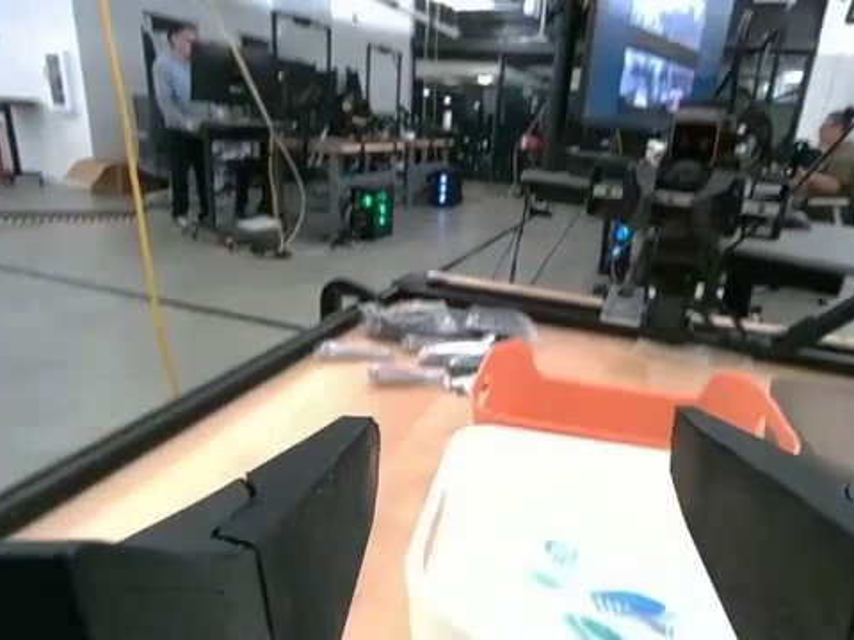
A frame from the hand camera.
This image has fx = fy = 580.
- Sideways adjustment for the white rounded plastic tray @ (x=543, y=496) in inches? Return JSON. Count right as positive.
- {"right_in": 1.3}
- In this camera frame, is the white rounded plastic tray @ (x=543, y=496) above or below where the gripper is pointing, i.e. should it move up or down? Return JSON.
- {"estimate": "down"}
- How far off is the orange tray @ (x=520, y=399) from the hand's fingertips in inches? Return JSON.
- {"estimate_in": 14.3}
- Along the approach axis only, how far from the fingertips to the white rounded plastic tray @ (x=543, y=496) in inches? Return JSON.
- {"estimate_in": 7.5}
